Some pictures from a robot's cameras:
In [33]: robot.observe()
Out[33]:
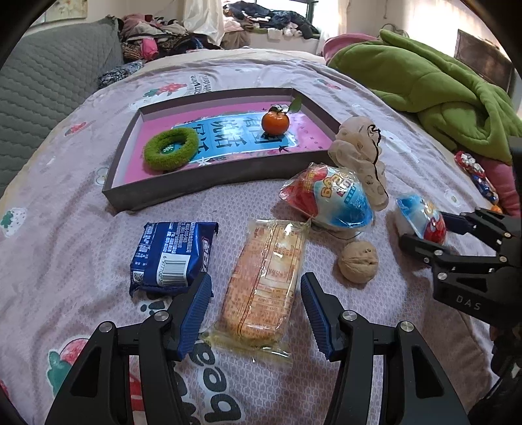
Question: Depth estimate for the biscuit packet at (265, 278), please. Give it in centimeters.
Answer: about 11.4 cm

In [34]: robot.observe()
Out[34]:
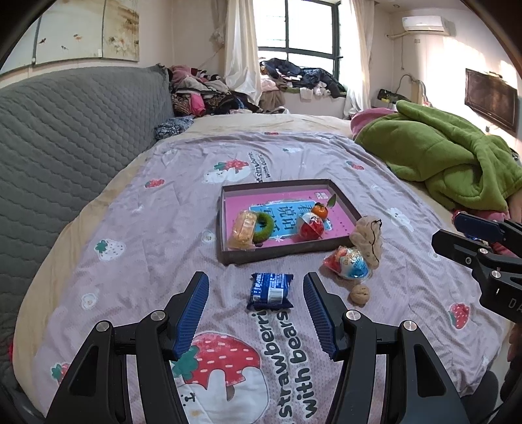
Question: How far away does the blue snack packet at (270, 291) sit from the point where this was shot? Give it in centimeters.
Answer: about 28.6 cm

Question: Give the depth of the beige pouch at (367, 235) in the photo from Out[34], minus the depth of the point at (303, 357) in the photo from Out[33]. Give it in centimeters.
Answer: 21.5 cm

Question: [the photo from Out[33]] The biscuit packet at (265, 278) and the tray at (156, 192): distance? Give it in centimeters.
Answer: about 13.7 cm

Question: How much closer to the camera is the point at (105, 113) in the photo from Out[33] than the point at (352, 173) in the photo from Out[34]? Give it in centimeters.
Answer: 28.0 cm

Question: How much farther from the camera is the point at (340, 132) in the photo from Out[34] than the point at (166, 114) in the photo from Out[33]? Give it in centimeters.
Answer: 79.5 cm

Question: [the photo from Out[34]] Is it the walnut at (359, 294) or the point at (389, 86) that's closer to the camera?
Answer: the walnut at (359, 294)

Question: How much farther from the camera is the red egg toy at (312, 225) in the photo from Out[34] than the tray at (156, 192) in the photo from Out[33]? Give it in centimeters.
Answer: 18.3 cm

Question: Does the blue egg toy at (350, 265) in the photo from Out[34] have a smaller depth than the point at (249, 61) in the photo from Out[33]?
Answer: yes

